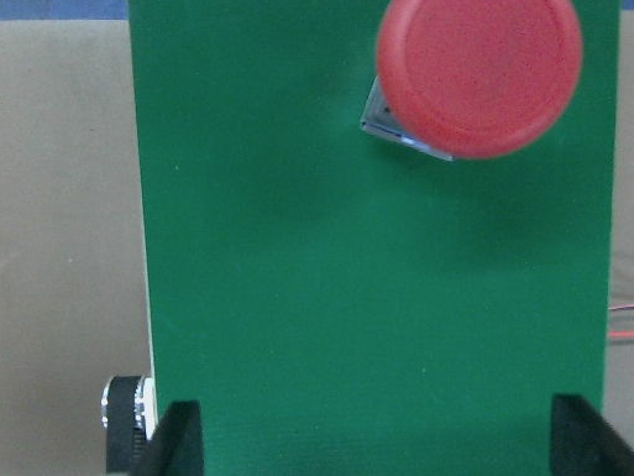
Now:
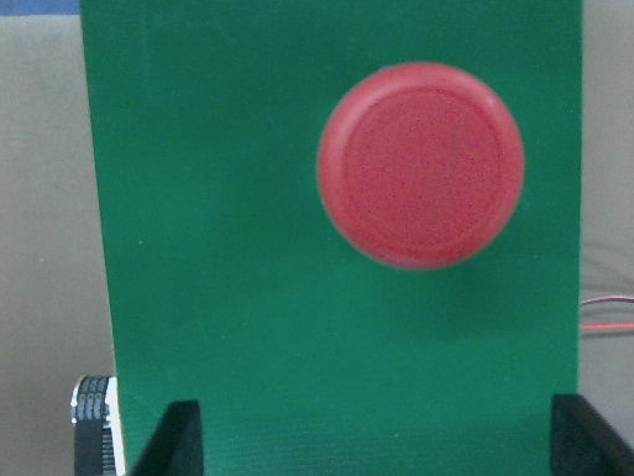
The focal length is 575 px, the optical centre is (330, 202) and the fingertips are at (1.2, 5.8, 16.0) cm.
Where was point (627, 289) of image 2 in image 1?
out of view
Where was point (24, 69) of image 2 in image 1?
[58, 72]
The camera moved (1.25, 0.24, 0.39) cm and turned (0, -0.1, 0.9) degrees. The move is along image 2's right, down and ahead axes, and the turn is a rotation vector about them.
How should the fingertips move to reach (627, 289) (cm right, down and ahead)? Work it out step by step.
Match in image 1: out of view, so can't triangulate
Estimated depth ≈ 26.2 cm
Right of the camera = (x - centre x) × depth / focal length = (627 - 330) × 26.2 / 575 = 13.5 cm
Down from the camera = (y - centre y) × depth / focal length = (289 - 202) × 26.2 / 575 = 4.0 cm
From the fingertips = (right, down, depth) - fingertips = (13.5, 4.0, 26.2) - (1.2, 5.8, 16.0) = (12.3, -1.8, 10.2) cm
Between the fingers? no
